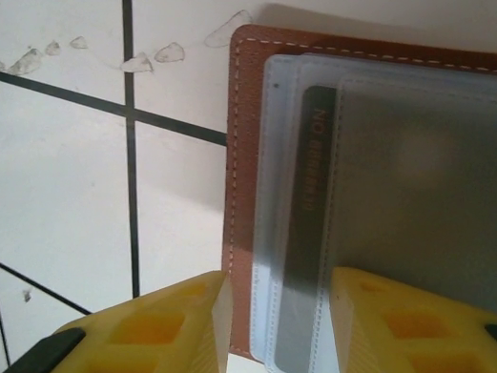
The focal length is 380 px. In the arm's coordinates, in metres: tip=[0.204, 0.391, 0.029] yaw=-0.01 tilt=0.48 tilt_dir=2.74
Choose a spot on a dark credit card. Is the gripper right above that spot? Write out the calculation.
Dark credit card: at (314, 234)
Spot straight below the gripper: (291, 276)
Error right in the image ≈ 0.007 m
Error up in the image ≈ 0.014 m
Image right, in the arm's axes = (cos(yaw), sin(yaw)) = (cos(-0.01), sin(-0.01)) = (1.000, -0.010)
Image up, in the arm's axes = (-sin(yaw), cos(yaw)) = (0.010, 1.000)
Move = error right · image right + error up · image up = 0.007 · (1.000, -0.010) + 0.014 · (0.010, 1.000) = (0.007, 0.014) m
Goal = tip + move = (0.204, 0.391) + (0.007, 0.014) = (0.211, 0.405) m
Distance to move = √(0.007² + 0.014²) = 0.016 m
Lined up (within 0.02 m)? 0.016 < 0.02, so yes
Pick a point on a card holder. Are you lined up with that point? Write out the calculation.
Card holder: at (238, 204)
Spot straight below the gripper: (291, 276)
Error right in the image ≈ -0.017 m
Error up in the image ≈ 0.016 m
Image right, in the arm's axes = (cos(yaw), sin(yaw)) = (cos(-0.01), sin(-0.01)) = (1.000, -0.010)
Image up, in the arm's axes = (-sin(yaw), cos(yaw)) = (0.010, 1.000)
Move = error right · image right + error up · image up = -0.017 · (1.000, -0.010) + 0.016 · (0.010, 1.000) = (-0.017, 0.016) m
Goal = tip + move = (0.204, 0.391) + (-0.017, 0.016) = (0.187, 0.407) m
Distance to move = √((-0.017)² + 0.016²) = 0.023 m
Lined up (within 0.02 m)? 0.023 ≥ 0.02, so no
